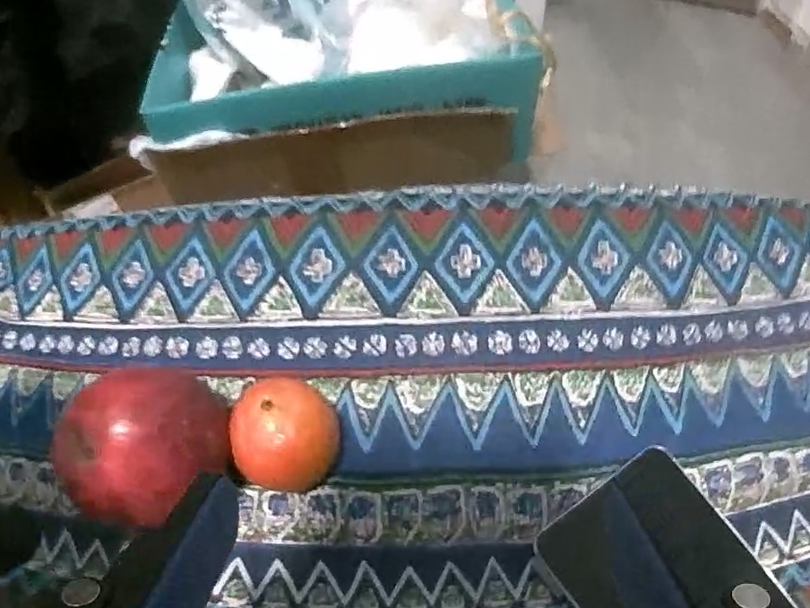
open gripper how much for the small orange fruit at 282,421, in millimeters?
Roughly 43mm
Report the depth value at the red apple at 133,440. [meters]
Roughly 0.176m
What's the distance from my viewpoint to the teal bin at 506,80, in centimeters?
Roughly 42.5cm
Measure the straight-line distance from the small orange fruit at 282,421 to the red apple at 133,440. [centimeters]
Roughly 5.7cm
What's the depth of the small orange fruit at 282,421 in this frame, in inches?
Roughly 8.0in
